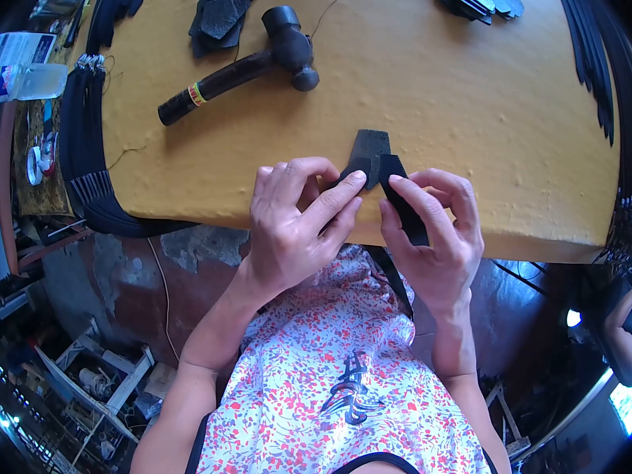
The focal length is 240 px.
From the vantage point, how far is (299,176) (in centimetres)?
18.0

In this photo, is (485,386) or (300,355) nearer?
(300,355)

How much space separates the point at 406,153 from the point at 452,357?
0.28 meters

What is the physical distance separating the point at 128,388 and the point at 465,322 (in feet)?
6.96

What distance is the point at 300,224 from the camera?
0.596 feet

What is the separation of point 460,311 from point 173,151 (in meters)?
0.35

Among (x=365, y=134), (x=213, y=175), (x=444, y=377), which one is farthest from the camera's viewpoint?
(x=444, y=377)

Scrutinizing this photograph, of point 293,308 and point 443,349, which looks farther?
point 293,308

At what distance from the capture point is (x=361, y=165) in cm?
21.2

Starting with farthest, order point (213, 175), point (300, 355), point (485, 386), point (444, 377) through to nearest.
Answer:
point (485, 386) → point (444, 377) → point (300, 355) → point (213, 175)

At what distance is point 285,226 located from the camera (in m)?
0.18

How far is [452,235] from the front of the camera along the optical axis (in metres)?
0.16

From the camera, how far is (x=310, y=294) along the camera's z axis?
0.39 metres

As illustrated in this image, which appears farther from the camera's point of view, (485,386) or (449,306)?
(485,386)

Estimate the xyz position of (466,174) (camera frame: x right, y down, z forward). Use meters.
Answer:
(0.155, -0.064, 0.209)

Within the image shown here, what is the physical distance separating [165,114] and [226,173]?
93 mm

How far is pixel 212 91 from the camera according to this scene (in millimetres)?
180

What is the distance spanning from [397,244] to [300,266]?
0.283 ft

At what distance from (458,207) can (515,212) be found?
0.14m

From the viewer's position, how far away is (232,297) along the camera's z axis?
0.25 m

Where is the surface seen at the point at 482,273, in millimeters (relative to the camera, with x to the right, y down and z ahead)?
(954, 209, 1144)

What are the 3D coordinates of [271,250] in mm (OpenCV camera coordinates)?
(-36, 11, 191)

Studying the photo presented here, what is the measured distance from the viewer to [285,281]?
8.65 inches
